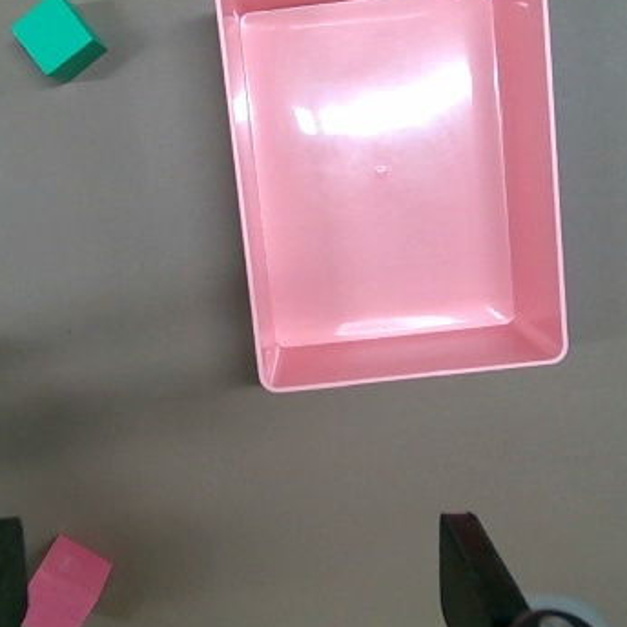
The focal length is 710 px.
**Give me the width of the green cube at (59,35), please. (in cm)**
around 5.2 centimetres

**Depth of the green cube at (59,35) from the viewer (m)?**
around 0.570 metres

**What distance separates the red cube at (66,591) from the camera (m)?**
around 0.627 metres

